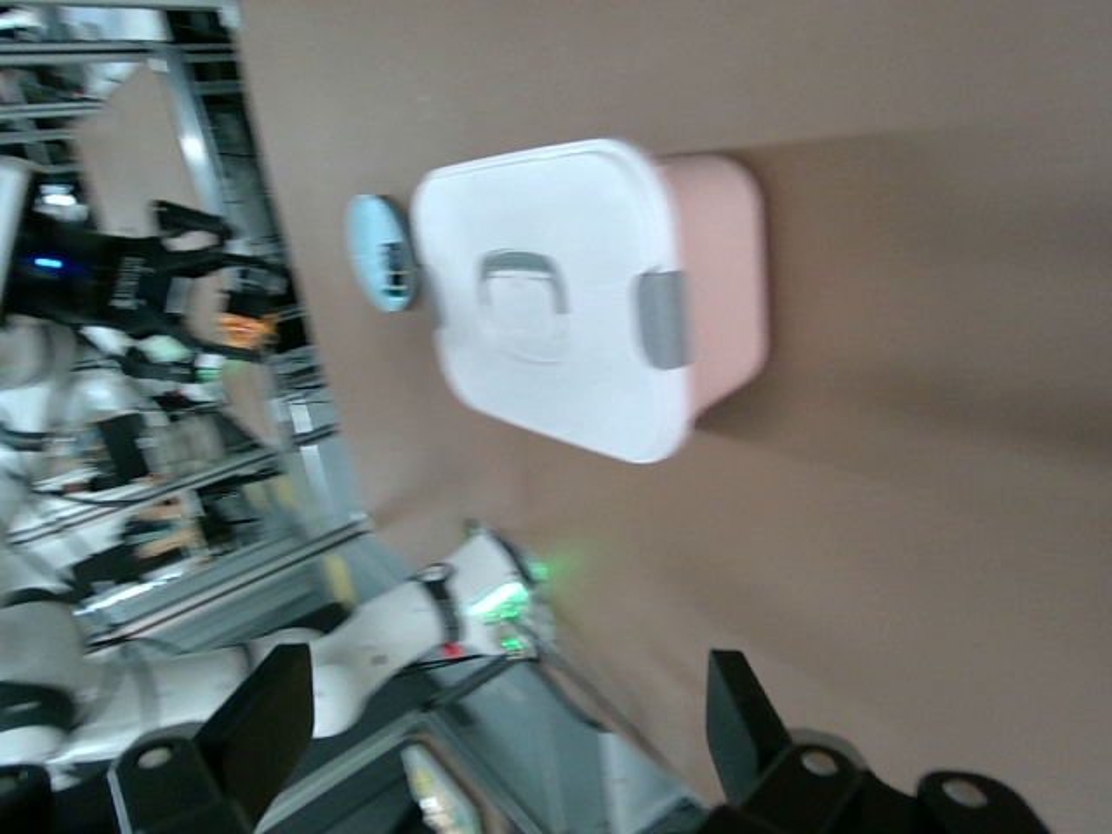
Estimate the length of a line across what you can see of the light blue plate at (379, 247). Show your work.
Physical span ≈ 18.0 cm
Edge pixels: (369, 195), (392, 309)
Apparent span = √((392 − 369)² + (309 − 195)²) = 116 px
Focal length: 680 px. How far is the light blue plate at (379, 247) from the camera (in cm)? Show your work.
Distance = focal length × physical span ÷ apparent span = 680 × 18.0 ÷ 116 = 105.5 cm
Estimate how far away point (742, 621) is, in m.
0.713
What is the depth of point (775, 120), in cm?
49.9
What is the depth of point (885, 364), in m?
0.496
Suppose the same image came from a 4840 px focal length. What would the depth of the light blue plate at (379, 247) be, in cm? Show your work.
Distance = focal length × physical span ÷ apparent span = 4840 × 18.0 ÷ 116 = 751.0 cm
